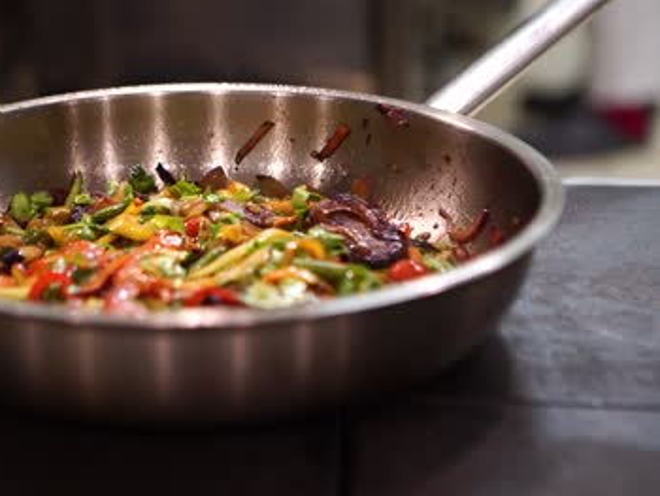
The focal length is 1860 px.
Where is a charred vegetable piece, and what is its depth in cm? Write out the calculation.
Location: (361, 229)
Edges: (319, 202), (404, 255)
Size in pixels = sqrt((404 - 319)**2 + (255 - 202)**2) = 100 px
True size ~ 4.4 cm
Distance from the camera = focal length * true size / size in pixels = 1860 * 4.4 / 100 = 81.8 cm
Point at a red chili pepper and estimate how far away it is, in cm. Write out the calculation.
Location: (212, 297)
Edges: (185, 300), (236, 297)
Size in pixels = sqrt((236 - 185)**2 + (300 - 297)**2) = 51 px
True size ~ 2.0 cm
Distance from the camera = focal length * true size / size in pixels = 1860 * 2.0 / 51 = 72.9 cm
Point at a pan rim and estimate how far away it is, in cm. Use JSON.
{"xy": [200, 315], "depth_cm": 63.5}
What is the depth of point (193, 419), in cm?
66.4
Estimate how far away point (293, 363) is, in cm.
65.0
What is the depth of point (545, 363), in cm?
75.3
